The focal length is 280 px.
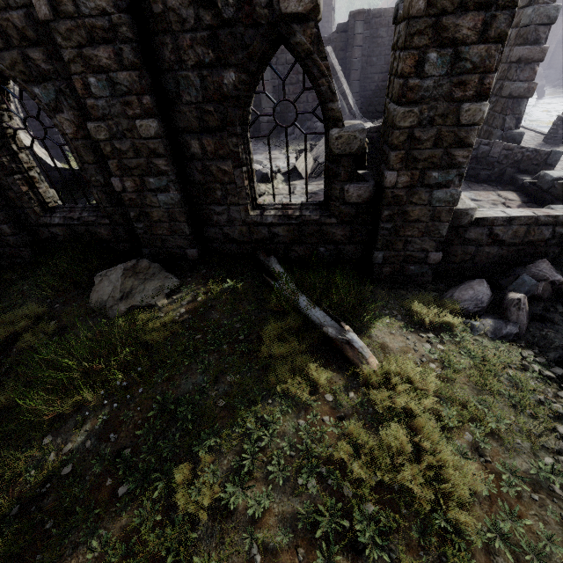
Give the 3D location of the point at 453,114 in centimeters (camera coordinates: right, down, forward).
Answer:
(268, -260, 439)

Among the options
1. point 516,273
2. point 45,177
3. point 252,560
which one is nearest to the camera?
point 252,560

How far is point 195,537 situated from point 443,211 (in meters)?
6.08

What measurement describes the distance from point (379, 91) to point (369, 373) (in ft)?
74.3

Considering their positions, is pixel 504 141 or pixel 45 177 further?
pixel 45 177

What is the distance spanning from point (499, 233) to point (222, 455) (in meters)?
6.46

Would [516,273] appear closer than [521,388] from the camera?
No

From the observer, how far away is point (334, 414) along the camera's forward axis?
374cm

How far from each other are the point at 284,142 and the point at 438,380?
1554cm

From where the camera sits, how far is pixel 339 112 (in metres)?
4.81

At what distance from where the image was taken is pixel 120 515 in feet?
9.84

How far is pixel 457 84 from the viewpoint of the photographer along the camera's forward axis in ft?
13.6

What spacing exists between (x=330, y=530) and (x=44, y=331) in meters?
5.93

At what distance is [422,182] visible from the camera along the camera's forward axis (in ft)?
16.6

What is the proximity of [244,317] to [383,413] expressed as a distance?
9.01 ft

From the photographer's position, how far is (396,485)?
3061 mm

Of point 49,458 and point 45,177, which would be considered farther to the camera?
point 45,177

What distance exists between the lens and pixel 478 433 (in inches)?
140

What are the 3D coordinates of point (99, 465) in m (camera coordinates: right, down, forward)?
(-2.28, 2.32, 3.54)

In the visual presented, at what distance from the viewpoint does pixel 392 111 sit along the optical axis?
175 inches

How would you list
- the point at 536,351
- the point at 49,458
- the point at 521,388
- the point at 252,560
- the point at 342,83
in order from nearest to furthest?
the point at 252,560
the point at 49,458
the point at 521,388
the point at 536,351
the point at 342,83

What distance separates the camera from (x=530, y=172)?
30.3 feet

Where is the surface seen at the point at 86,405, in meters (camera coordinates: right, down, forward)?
(-2.79, 1.77, 4.04)
